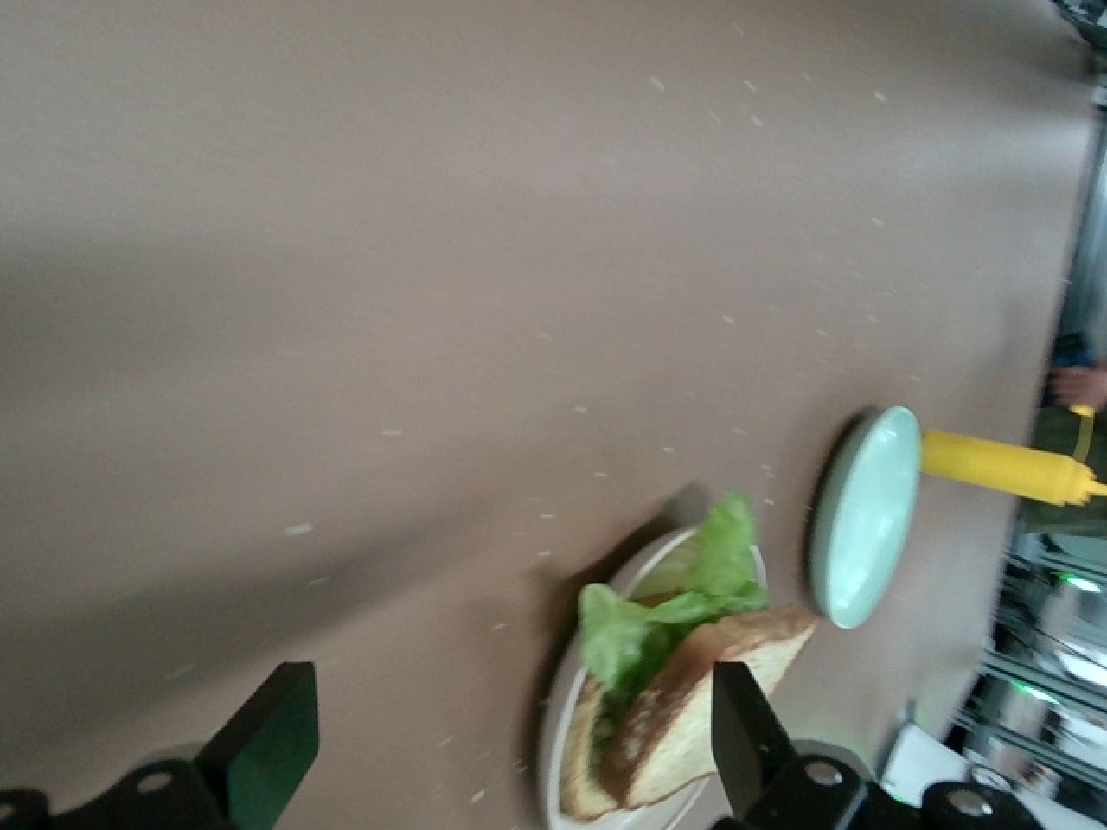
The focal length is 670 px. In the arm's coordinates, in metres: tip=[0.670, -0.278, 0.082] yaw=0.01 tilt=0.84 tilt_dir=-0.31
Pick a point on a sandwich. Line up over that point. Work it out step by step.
Sandwich: pixel (692, 692)
Going straight down, the gripper lands at: (327, 552)
Error right in the picture ≈ 0.118 m
Error up in the picture ≈ -0.091 m
Picture right, in the arm's axes = (cos(yaw), sin(yaw)) = (cos(0.01), sin(0.01)) = (1.000, 0.010)
Picture up, in the arm's axes = (-sin(yaw), cos(yaw)) = (-0.010, 1.000)
Move = error right × picture right + error up × picture up = 0.118 × (1.000, 0.010) + (-0.091) × (-0.010, 1.000) = (0.119, -0.090) m
New position = tip + move = (0.670, -0.278) + (0.119, -0.090) = (0.789, -0.368) m
Distance to move = √(0.119² + (-0.090)²) = 0.149 m
Already lined up (within 0.02 m)? 0.149 ≥ 0.02, so no
